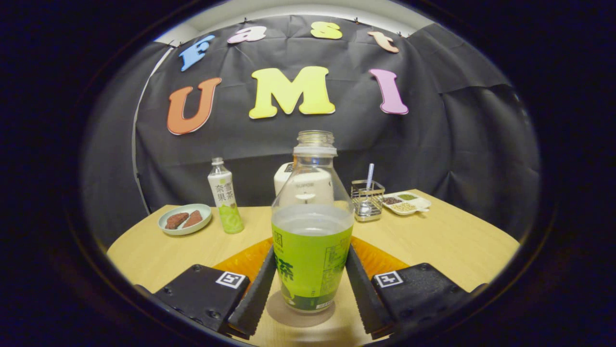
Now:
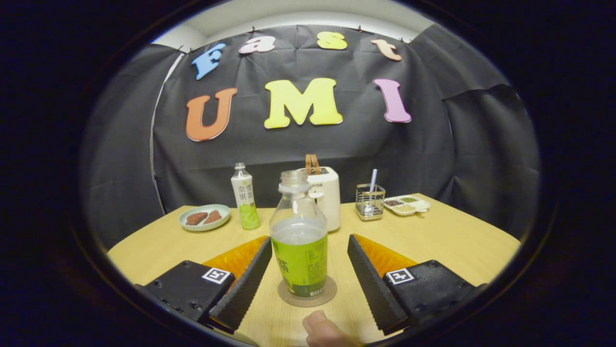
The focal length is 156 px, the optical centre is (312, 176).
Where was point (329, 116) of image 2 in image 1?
[321, 105]
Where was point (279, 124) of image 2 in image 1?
[266, 113]
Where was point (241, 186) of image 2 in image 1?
[219, 185]
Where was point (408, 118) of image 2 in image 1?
[405, 110]
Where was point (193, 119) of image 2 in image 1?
[175, 111]
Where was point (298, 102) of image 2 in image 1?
[286, 91]
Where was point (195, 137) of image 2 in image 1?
[175, 130]
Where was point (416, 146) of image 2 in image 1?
[412, 140]
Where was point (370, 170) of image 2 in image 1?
[366, 165]
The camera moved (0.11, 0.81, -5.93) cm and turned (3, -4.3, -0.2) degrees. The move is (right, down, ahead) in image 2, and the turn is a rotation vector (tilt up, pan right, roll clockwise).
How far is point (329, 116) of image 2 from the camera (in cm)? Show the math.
Match in image 1: (321, 105)
Lens distortion: too large to triangulate
Estimated depth ≈ 63.4 cm
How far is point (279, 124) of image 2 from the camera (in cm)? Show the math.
Match in image 1: (266, 113)
Lens distortion: too large to triangulate
Estimated depth ≈ 62.7 cm
